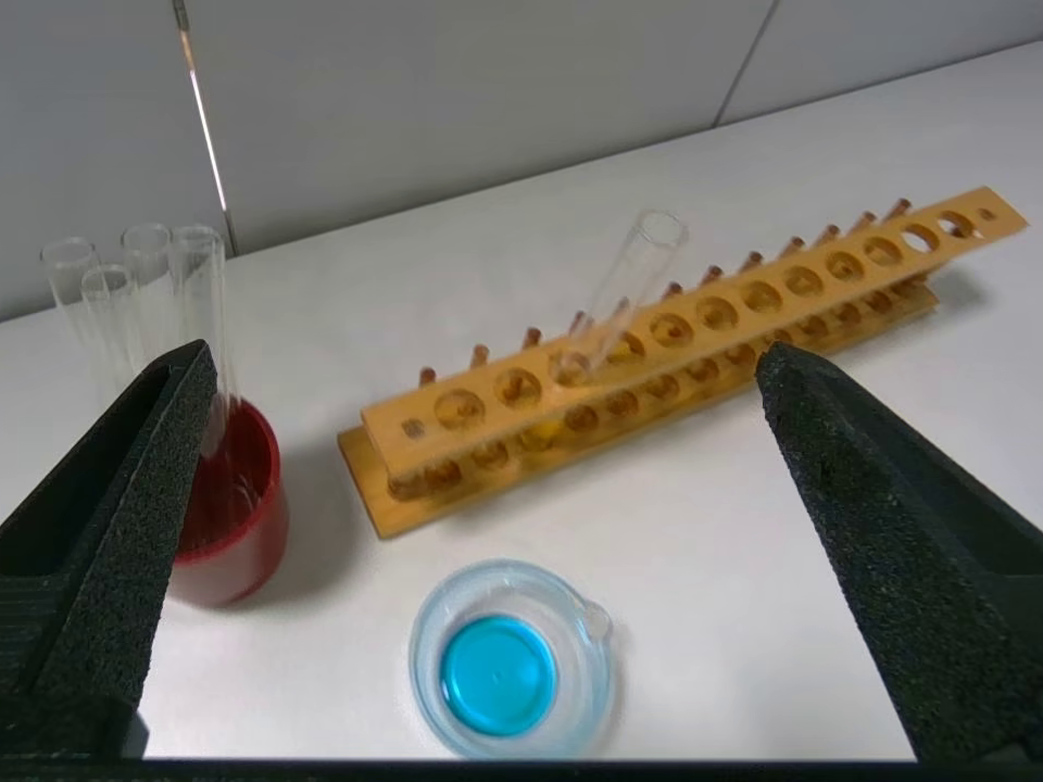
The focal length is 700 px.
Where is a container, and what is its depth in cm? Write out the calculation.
Pixel: (511, 659)
Edge pixels: (410, 659), (612, 659)
Size in the image = 612 - 410 = 202 px
Physical size ≈ 10.2 cm
Depth = focal length * physical size / size in the image = 700 * 10.2 / 202 = 35.3 cm
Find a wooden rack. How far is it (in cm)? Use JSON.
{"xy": [718, 327], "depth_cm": 36.8}
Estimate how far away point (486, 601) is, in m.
0.36
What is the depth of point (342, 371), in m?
0.43
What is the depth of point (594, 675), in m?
0.35
